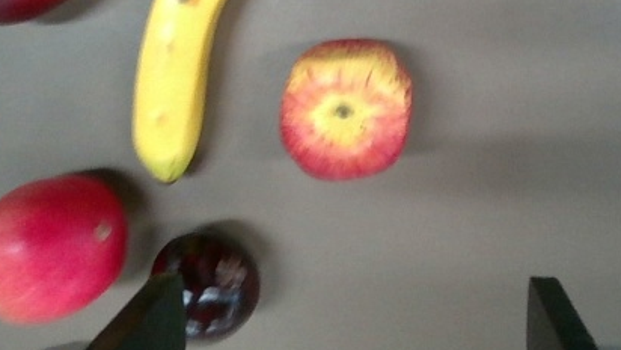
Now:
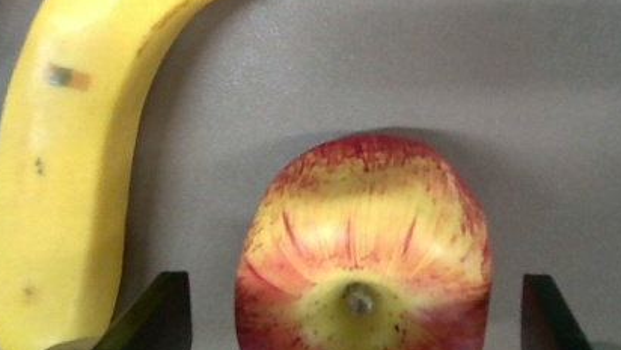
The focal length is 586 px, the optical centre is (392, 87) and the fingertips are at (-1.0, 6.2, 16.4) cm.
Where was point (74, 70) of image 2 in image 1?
out of view
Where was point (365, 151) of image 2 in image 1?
[348, 44]
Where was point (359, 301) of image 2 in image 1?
[343, 111]
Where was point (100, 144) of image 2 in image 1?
[202, 37]
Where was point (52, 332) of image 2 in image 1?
[172, 141]
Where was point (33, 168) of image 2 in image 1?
[166, 49]
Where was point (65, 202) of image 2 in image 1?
[182, 68]
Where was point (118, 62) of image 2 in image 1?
out of view
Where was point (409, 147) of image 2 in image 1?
[372, 43]
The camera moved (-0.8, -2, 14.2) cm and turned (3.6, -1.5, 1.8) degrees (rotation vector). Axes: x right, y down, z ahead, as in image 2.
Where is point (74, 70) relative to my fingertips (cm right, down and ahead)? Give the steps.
Match in image 1: out of view, so can't triangulate
Estimated depth ~ 16.1 cm
Right of the camera = (x - centre x) * depth / focal length = (74 - 392) * 16.1 / 586 = -8.7 cm
Down from the camera = (y - centre y) * depth / focal length = (70 - 87) * 16.1 / 586 = -0.5 cm
Offset = (right, down, depth) - fingertips = (-8.7, -0.5, 16.1) - (-1.0, 6.2, 16.4) = (-7.7, -6.7, -0.3) cm
Between the fingers? no
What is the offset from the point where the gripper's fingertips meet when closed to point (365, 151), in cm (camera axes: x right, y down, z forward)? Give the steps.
Match in image 1: (348, 44)
Lens distortion: small
With the camera's turn undone = (348, 44) rotated by (-3.6, 1.5, -1.8) degrees = (363, 82)
Parallax in y = 82 - 151 = -69 px
Pixels from centre = 82 - 87 = -5 px
Depth = (focal length * move down - pixels from centre * move ahead) / parallax = (586 * (-2) - (-5) * 14.2) / (-69) = (-1172 - (-71)) / (-69) = -1101 / (-69) = 16.0 cm
Right of the camera = (x - centre x) * depth / focal length = (365 - 392) * 16.0 / 586 = -0.7 cm
Down from the camera = (y - centre y) * depth / focal length = (151 - 87) * 16.0 / 586 = 1.7 cm
Offset = (right, down, depth) - fingertips = (-0.7, 1.7, 16.0) - (-1.0, 6.2, 16.4) = (0.3, -4.5, -0.4) cm
Between the fingers? no
